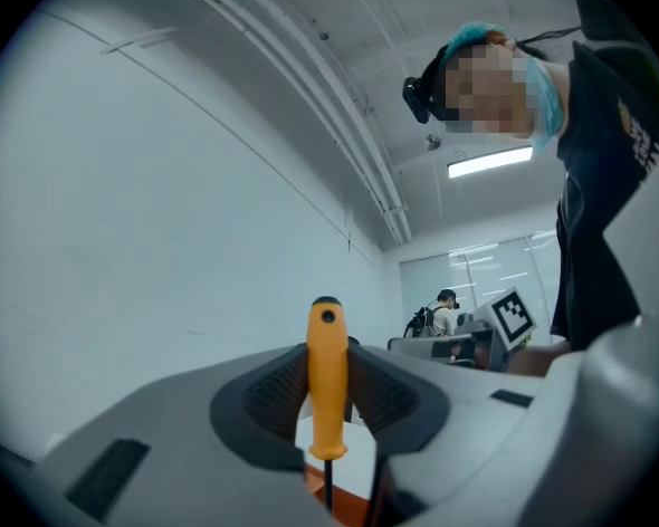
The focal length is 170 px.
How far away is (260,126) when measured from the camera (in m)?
1.023

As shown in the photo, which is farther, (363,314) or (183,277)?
(363,314)

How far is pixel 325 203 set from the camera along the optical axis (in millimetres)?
1648

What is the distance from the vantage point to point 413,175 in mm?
2628

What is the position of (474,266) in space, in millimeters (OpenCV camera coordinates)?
(2198, 45, 2105)

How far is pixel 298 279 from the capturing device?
1.086 m

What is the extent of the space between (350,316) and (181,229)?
1.445 metres

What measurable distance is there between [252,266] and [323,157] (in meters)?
1.684

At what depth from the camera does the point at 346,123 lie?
125.1cm

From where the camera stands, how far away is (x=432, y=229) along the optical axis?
8.778 feet

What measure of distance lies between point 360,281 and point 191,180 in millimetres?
1749

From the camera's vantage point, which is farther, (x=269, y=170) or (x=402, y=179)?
(x=402, y=179)

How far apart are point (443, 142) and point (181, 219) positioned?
331.5 centimetres

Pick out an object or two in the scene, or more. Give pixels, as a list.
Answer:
- orange handle (327, 374)

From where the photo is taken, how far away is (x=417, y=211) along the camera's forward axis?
2958 millimetres

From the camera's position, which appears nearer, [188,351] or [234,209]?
[188,351]

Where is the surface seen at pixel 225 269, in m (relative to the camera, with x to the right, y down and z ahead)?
(-0.472, 0.028, 0.690)

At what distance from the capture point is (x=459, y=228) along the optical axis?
7.890 feet
